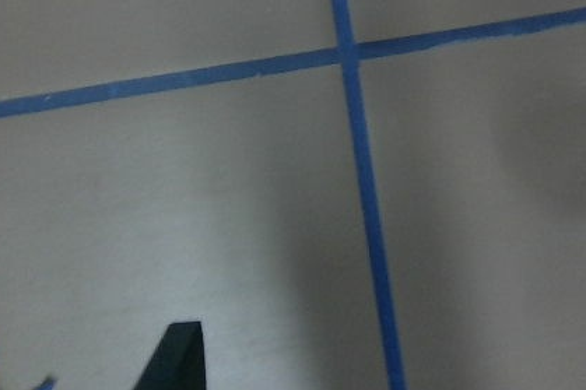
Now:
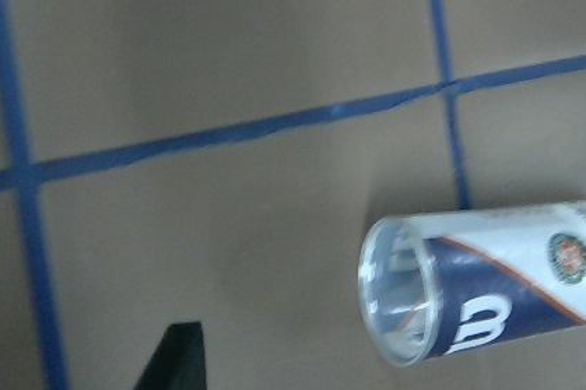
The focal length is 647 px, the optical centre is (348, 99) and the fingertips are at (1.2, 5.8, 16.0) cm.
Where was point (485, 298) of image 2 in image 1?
out of view
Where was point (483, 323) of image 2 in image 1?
out of view
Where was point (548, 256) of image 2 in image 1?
out of view
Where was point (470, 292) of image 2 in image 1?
out of view
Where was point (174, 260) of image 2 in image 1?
[462, 133]
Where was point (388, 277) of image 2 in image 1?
out of view
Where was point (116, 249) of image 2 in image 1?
[416, 118]
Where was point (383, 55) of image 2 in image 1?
out of view
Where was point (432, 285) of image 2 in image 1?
out of view
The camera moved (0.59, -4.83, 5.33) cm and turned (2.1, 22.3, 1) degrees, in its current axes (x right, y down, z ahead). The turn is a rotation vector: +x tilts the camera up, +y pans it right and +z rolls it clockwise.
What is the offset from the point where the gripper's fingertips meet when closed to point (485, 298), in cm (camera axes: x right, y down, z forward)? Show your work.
Same point in image 1: out of view, so can't triangulate
Depth by eye ≈ 32.7 cm
Right of the camera = (x - centre x) × depth / focal length = (485 - 348) × 32.7 / 647 = 6.9 cm
Down from the camera = (y - centre y) × depth / focal length = (298 - 99) × 32.7 / 647 = 10.1 cm
From the fingertips = (right, down, depth) - fingertips = (6.9, 10.1, 32.7) - (1.2, 5.8, 16.0) = (5.7, 4.3, 16.7) cm
Between the fingers? no
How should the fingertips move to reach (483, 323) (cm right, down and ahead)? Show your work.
Same point in image 1: out of view, so can't triangulate
Depth by eye ≈ 32.9 cm
Right of the camera = (x - centre x) × depth / focal length = (483 - 348) × 32.9 / 647 = 6.9 cm
Down from the camera = (y - centre y) × depth / focal length = (323 - 99) × 32.9 / 647 = 11.4 cm
From the fingertips = (right, down, depth) - fingertips = (6.9, 11.4, 32.9) - (1.2, 5.8, 16.0) = (5.7, 5.6, 16.9) cm
Between the fingers? no
